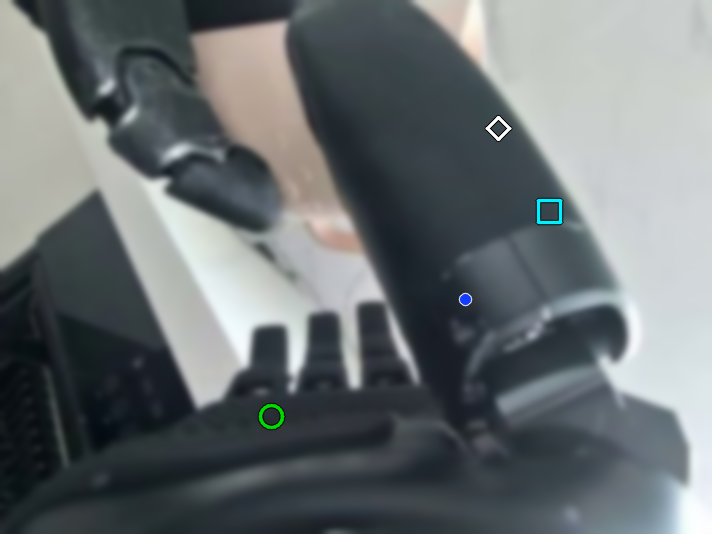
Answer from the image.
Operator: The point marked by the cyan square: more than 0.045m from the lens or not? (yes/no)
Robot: Yes
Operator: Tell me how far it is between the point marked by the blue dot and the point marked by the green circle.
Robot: 0.042m
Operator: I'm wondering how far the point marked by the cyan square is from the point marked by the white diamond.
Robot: 0.020m
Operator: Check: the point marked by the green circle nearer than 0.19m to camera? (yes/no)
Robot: Yes
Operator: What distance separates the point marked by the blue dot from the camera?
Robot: 0.066m
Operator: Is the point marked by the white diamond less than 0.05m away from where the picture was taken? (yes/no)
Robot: No
